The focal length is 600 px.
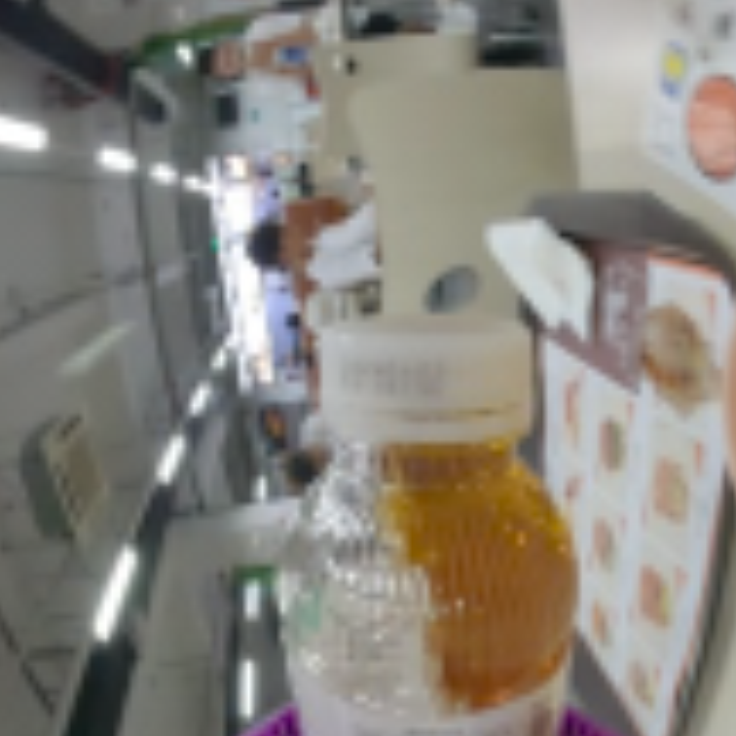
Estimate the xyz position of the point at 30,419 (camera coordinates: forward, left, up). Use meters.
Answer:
(4.665, 3.004, -0.316)

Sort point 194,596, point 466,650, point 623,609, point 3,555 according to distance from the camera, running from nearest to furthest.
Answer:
point 466,650 → point 623,609 → point 3,555 → point 194,596

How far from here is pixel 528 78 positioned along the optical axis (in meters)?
0.655

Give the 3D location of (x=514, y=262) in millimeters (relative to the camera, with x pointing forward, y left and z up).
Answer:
(466, -115, 88)

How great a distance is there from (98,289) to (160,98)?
114.41 inches

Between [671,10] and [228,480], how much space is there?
827.5 cm

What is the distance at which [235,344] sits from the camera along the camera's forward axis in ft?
27.292

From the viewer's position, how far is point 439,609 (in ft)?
0.266

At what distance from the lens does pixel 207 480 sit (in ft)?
26.103

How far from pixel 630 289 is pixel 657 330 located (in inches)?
1.56

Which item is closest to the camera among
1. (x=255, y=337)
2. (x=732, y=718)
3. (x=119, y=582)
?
(x=732, y=718)

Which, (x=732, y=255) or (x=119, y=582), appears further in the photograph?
(x=119, y=582)

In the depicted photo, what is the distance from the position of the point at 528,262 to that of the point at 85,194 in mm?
6962

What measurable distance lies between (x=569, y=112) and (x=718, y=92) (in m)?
0.455

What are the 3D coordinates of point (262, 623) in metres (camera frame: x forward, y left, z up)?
(7.192, 1.444, -3.261)

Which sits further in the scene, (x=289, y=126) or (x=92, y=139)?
(x=289, y=126)

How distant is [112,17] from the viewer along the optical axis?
5.576 meters

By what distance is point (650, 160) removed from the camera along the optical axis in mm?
311

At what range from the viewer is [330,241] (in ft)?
8.276

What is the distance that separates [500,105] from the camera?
660 millimetres

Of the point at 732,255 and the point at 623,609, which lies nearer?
the point at 732,255

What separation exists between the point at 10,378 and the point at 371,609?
17.528 ft

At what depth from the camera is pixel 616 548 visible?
40.3 centimetres
